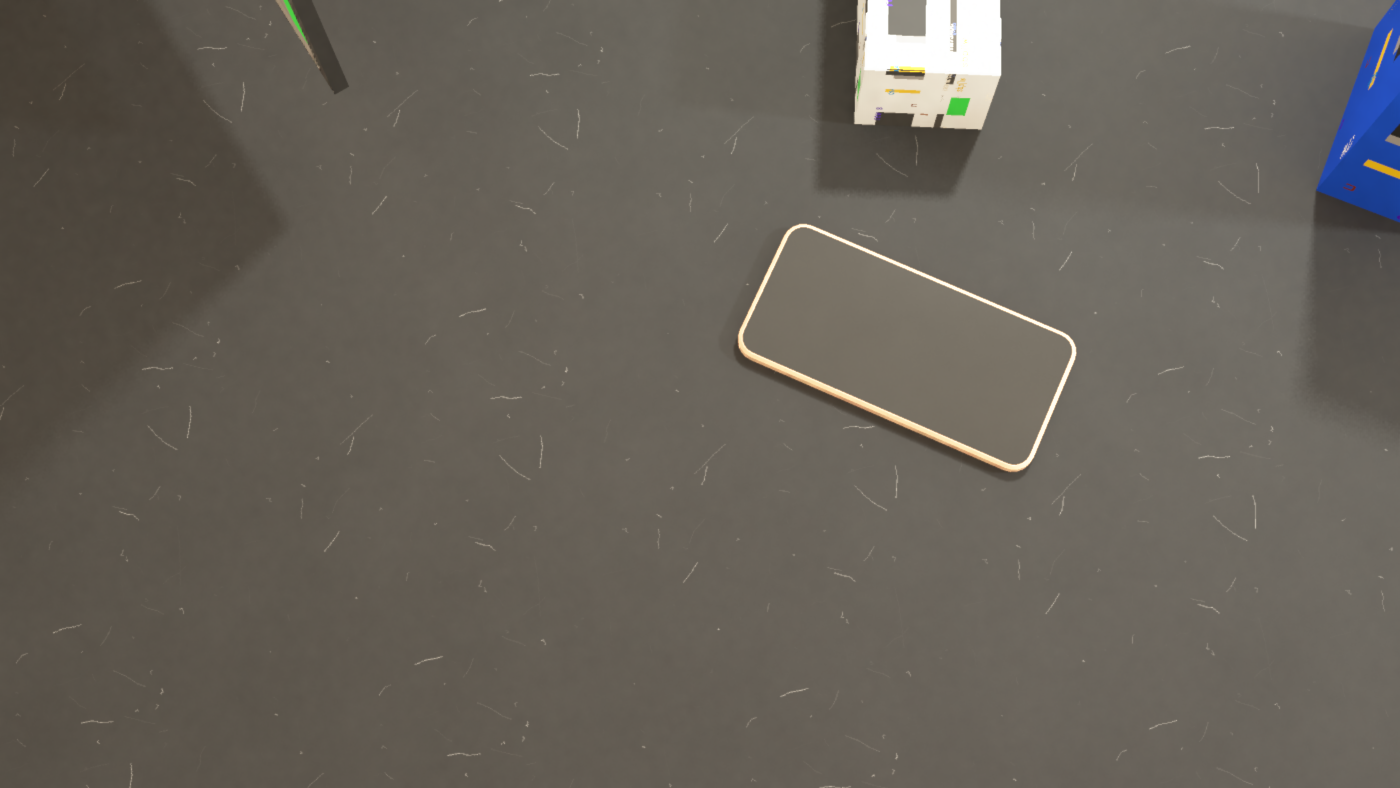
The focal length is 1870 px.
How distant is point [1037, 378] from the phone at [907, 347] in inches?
2.6 inches.
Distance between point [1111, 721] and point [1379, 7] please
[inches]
16.2 inches.
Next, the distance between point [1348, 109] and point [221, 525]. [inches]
24.2 inches.
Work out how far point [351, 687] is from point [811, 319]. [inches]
11.5 inches.
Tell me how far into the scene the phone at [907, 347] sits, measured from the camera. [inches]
37.2 inches.
